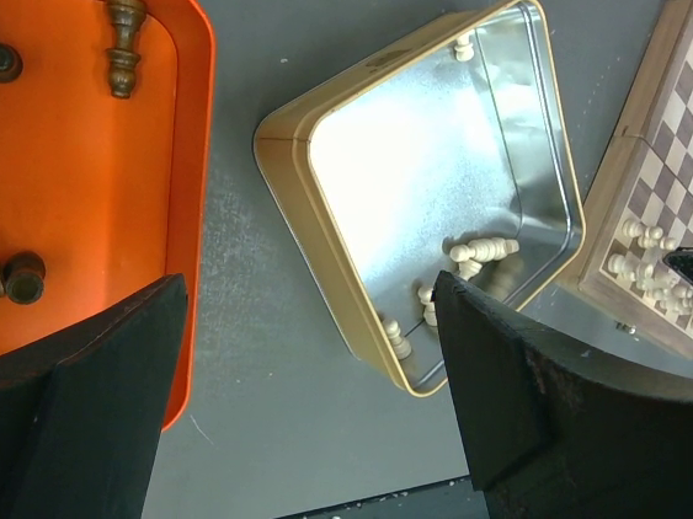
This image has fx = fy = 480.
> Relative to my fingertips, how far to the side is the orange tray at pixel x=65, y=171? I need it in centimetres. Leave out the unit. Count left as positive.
+11.0
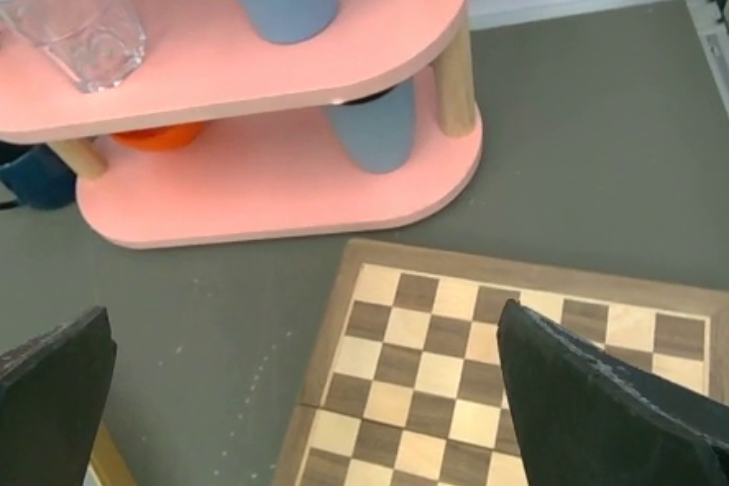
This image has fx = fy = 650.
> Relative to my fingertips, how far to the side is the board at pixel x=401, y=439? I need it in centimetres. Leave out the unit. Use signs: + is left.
-5.8
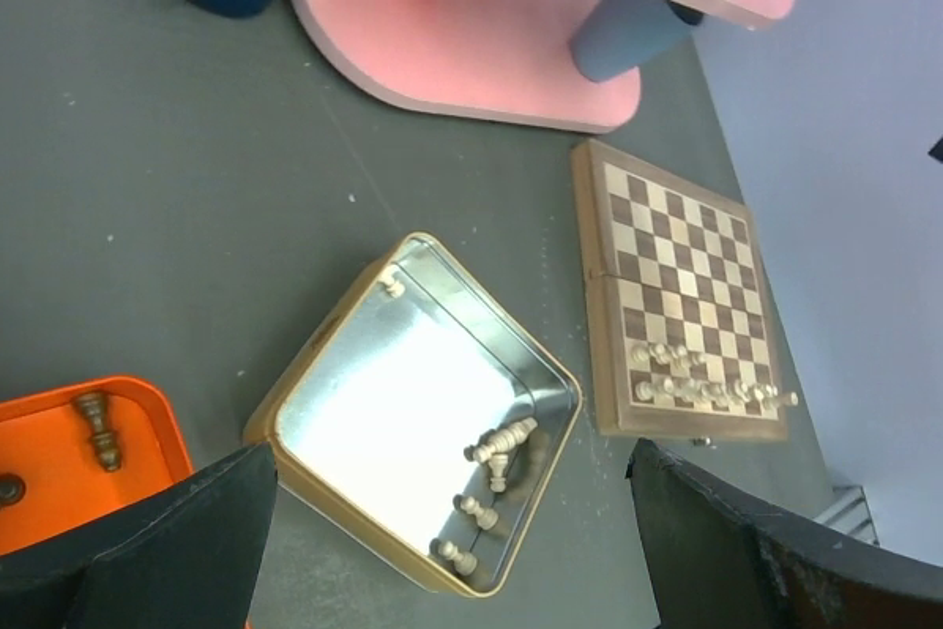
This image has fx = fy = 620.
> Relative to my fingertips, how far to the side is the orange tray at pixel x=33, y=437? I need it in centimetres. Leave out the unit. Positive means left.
+21.2
